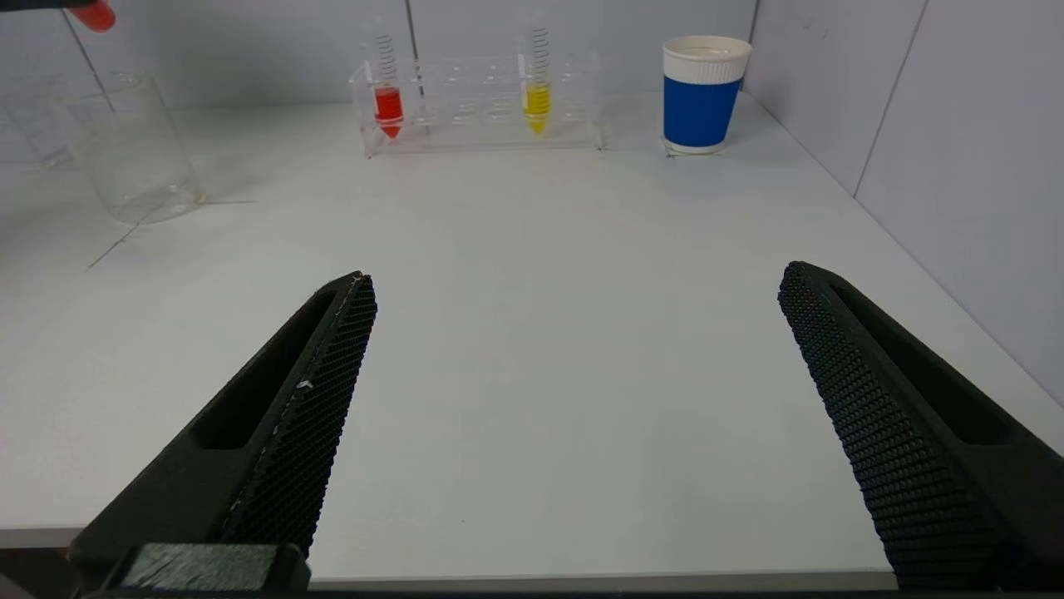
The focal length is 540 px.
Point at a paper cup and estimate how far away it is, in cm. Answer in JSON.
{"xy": [707, 59], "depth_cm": 45.3}
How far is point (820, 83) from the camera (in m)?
0.49
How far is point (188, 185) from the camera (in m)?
0.46
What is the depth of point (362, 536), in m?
0.23
